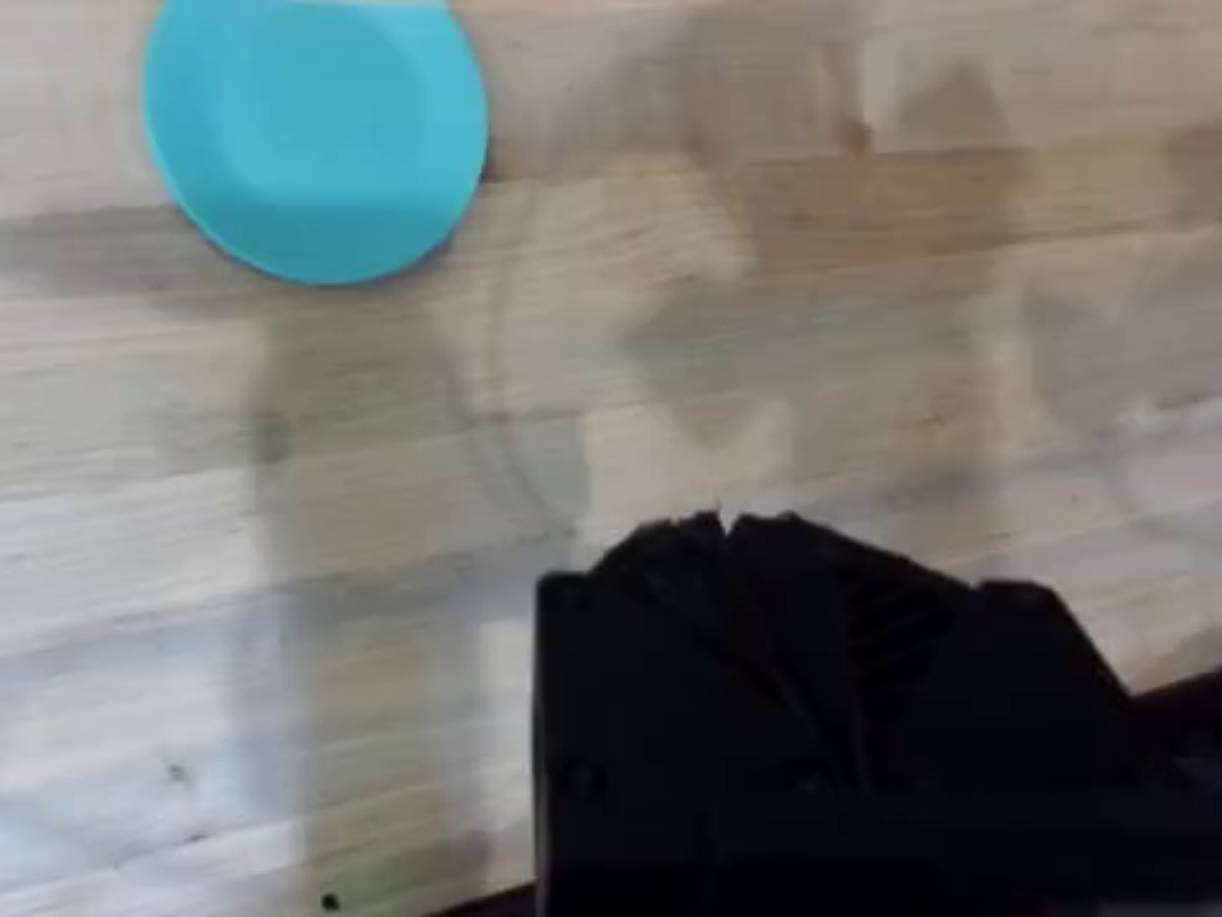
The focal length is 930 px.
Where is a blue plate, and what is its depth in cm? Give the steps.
Pixel: (314, 105)
Opposite edges: (151, 142), (484, 142)
Apparent size = 484 - 151 = 333 px
Physical size ≈ 11.2 cm
Distance from the camera = focal length × physical size / apparent size = 930 × 11.2 / 333 = 31.3 cm
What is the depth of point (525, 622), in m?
0.37
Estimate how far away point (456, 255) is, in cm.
34.4
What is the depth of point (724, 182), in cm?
37.4
